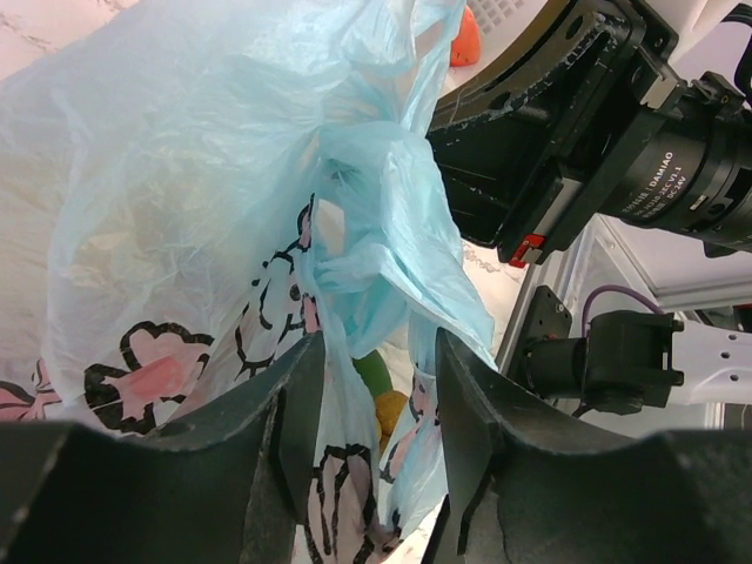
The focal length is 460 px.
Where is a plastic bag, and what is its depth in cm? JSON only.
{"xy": [192, 134], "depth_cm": 12.3}
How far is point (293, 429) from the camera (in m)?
0.101
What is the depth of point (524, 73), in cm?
16.6
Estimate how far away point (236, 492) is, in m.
0.064
